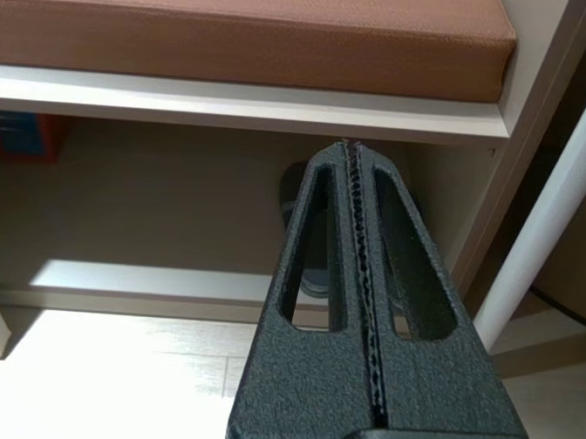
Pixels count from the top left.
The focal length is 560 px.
### Is the point at 232,156 less than 70 cm from the camera? Return a boolean.
false

### Tell me which of the point at 129,36 and the point at 277,183 sits nearer to the lens.
the point at 129,36

### Could you estimate how far the point at 569,390 is from the camera? (in centimetres)
around 85.5 cm

### What is the distance between the camera and the point at 37,7? (in centimetres)
around 56.9 cm

